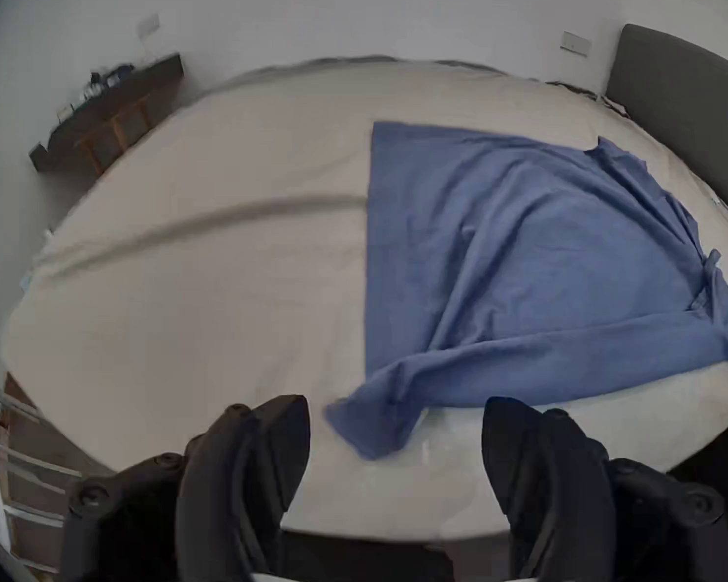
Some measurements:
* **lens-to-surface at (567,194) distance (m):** 0.333
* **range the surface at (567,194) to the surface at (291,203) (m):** 0.403
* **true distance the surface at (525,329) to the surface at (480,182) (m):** 0.233
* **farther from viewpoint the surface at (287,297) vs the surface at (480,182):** surface at (480,182)
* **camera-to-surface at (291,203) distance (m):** 0.341
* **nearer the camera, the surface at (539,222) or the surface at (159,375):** surface at (159,375)
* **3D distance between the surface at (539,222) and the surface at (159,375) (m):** 0.461
